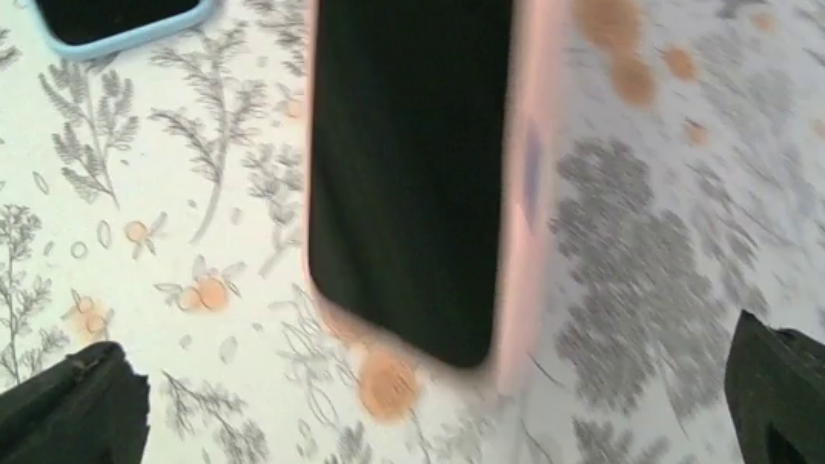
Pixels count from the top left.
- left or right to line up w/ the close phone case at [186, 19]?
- left
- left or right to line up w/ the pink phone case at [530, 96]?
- right
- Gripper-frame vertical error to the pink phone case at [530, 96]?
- 2.4 centimetres up
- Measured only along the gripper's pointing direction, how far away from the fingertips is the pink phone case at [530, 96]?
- 4.8 centimetres
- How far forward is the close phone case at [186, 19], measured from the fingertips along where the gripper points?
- 22.4 centimetres
